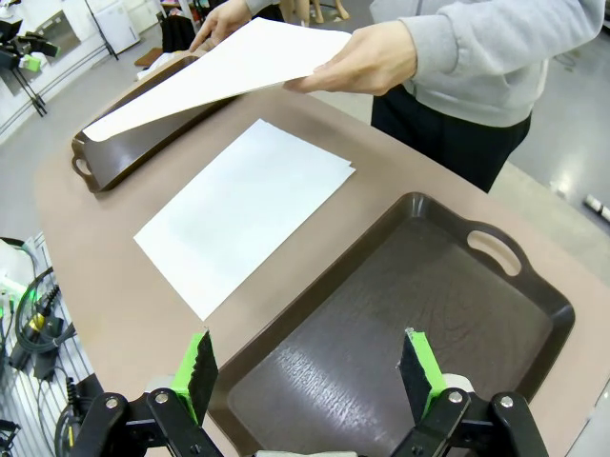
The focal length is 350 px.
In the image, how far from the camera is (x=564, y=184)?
1489mm

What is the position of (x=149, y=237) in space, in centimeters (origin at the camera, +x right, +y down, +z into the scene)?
(-25.4, 0.3, 52.2)

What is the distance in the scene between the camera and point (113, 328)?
0.45m

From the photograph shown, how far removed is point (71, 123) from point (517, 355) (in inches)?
145.44

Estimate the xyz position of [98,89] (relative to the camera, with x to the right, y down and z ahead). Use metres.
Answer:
(-2.174, -1.539, 2.940)

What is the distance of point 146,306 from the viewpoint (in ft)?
1.50

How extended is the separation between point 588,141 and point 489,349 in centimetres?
216.0

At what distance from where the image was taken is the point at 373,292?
1.357ft

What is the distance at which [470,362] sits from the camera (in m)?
0.35

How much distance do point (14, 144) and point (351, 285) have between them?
4.36 m

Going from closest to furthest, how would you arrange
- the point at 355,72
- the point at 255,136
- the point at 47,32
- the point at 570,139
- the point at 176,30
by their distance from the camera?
1. the point at 355,72
2. the point at 255,136
3. the point at 570,139
4. the point at 176,30
5. the point at 47,32

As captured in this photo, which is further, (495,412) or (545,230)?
(545,230)

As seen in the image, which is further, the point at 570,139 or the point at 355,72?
the point at 570,139

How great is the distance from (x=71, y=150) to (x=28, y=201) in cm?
231.6

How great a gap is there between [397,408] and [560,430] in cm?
21.7

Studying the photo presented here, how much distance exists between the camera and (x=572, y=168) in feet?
5.04

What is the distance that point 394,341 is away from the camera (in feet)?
1.24

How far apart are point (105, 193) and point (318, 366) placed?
52.2 centimetres

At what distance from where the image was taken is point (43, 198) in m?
0.64

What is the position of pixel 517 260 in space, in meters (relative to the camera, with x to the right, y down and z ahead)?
(0.280, 0.033, 0.397)

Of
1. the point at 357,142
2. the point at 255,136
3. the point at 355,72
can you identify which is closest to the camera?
the point at 355,72

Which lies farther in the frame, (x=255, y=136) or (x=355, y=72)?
(x=255, y=136)

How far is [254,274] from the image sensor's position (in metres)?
0.46
